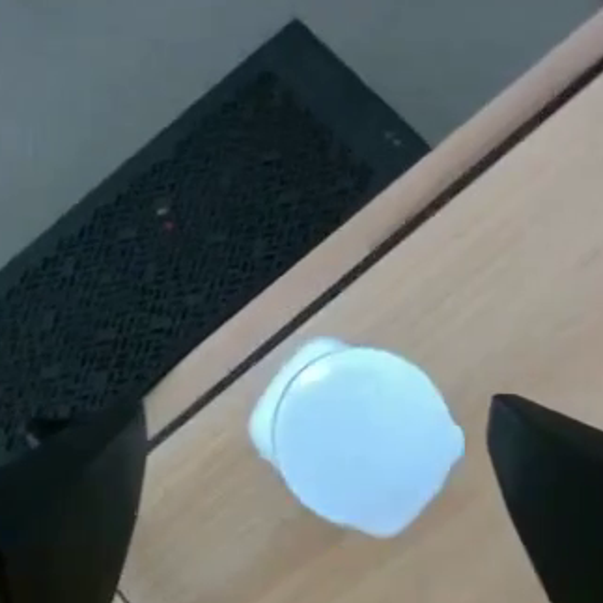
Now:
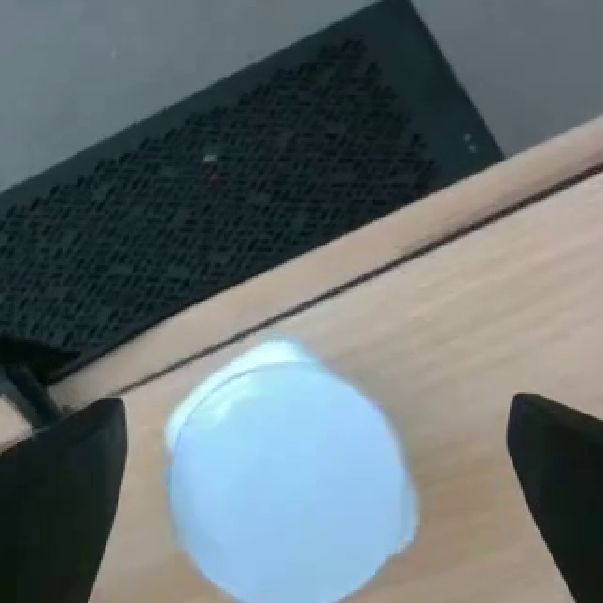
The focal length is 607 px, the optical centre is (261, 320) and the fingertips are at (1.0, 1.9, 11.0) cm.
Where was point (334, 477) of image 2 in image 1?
[395, 421]
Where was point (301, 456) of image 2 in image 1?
[366, 414]
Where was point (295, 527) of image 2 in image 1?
[376, 468]
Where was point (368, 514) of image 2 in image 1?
[425, 436]
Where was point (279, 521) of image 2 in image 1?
[362, 468]
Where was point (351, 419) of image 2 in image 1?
[395, 375]
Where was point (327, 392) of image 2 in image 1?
[370, 363]
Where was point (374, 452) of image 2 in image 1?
[419, 394]
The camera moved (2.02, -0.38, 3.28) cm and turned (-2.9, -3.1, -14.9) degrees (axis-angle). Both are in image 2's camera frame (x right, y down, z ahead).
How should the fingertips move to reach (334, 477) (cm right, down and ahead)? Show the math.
Same point in image 1: (395, 421)
Lens distortion: small
Without the rotation = (395, 421) rotated by (2.9, 3.1, 14.9) degrees = (401, 426)
Disparity in x = 401 − 334 = 67 px
Pixels from centre = 401 − 261 = 140 px
Depth = (focal length × move right − pixels from centre × move ahead) ÷ disparity = (607 × 2.02 − 140 × 3.28) ÷ 67 = (1226.14 − 459.2) ÷ 67 = 766.94 ÷ 67 = 11.4 cm
Right of the camera = (x − centre x) × depth ÷ focal length = (334 − 261) × 11.4 ÷ 607 = 1.4 cm
Down from the camera = (y − centre y) × depth ÷ focal length = (477 − 320) × 11.4 ÷ 607 = 2.9 cm
Offset = (right, down, depth) − fingertips = (1.4, 2.9, 11.4) − (1.0, 1.9, 11.0) = (0.4, 1.0, 0.4) cm
Would the fingertips close on that exact spot? maybe
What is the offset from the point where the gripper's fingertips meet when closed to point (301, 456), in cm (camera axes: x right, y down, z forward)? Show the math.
Same point in image 1: (366, 414)
Lens distortion: small
Without the rotation = (366, 414) rotated by (2.9, 3.1, 14.9) degrees = (375, 412)
Disparity in x = 375 − 301 = 74 px
Pixels from centre = 375 − 261 = 114 px
Depth = (focal length × move right − pixels from centre × move ahead) ÷ disparity = (607 × 2.02 − 114 × 3.28) ÷ 74 = (1226.14 − 373.92) ÷ 74 = 852.22 ÷ 74 = 11.5 cm
Right of the camera = (x − centre x) × depth ÷ focal length = (301 − 261) × 11.5 ÷ 607 = 0.8 cm
Down from the camera = (y − centre y) × depth ÷ focal length = (456 − 320) × 11.5 ÷ 607 = 2.6 cm
Offset = (right, down, depth) − fingertips = (0.8, 2.6, 11.5) − (1.0, 1.9, 11.0) = (-0.2, 0.7, 0.5) cm
Would the fingertips close on that exact spot? yes
